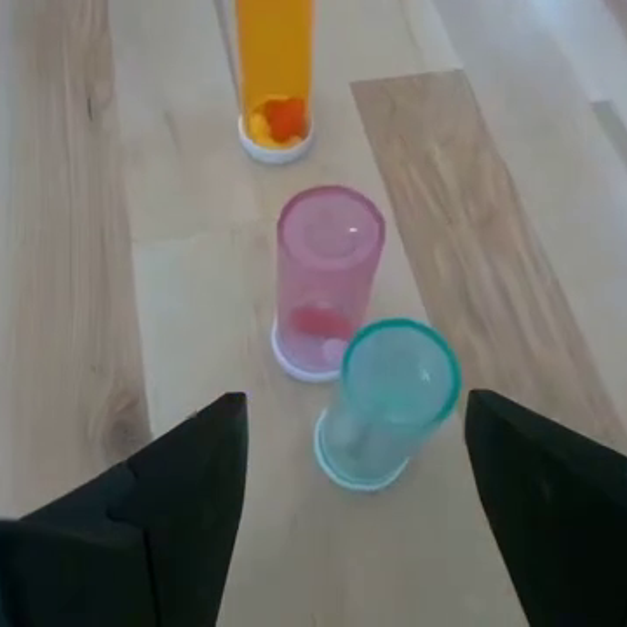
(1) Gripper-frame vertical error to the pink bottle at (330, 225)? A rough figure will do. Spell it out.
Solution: up thirty-three millimetres
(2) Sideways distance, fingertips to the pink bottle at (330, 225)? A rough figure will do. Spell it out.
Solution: left seven millimetres
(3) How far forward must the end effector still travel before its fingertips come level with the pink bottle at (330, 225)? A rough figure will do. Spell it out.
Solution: twenty-one millimetres
